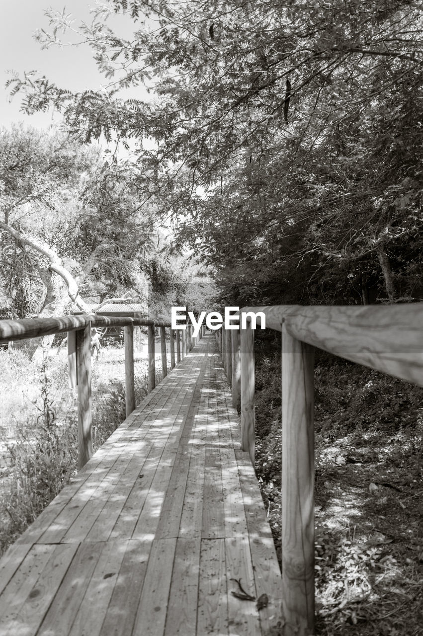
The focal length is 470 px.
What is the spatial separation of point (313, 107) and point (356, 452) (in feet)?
12.2

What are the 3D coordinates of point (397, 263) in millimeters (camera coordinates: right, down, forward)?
(3186, -939, 7961)

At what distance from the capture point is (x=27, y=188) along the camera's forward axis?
13891mm

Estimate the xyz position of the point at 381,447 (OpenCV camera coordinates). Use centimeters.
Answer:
(190, 145, 519)

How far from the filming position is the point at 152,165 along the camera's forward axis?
4.78 metres

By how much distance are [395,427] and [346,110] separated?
12.5 feet

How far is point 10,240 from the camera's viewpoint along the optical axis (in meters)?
15.4

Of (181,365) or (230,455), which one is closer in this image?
(230,455)

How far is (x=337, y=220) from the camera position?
5.49 m

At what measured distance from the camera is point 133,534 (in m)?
2.34

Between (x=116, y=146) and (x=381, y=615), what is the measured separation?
4.30 metres

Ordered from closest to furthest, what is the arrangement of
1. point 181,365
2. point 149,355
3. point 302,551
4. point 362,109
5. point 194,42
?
point 302,551 < point 194,42 < point 362,109 < point 149,355 < point 181,365

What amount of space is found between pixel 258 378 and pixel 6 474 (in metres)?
5.95

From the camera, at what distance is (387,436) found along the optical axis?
557 centimetres

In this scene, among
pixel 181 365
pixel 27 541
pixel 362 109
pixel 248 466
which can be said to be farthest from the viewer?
pixel 181 365

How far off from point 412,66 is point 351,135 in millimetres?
1223

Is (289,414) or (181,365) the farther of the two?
(181,365)

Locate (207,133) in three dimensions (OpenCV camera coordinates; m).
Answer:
(-0.04, -1.74, 4.41)

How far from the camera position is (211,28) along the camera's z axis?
3.54 meters

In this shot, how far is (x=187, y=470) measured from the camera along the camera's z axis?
3340mm

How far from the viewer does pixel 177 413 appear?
5309 mm

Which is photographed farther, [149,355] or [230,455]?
[149,355]

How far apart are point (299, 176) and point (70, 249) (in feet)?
39.3
